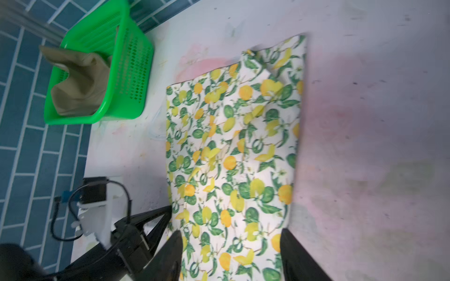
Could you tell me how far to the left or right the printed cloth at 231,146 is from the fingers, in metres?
right by 0.007 m
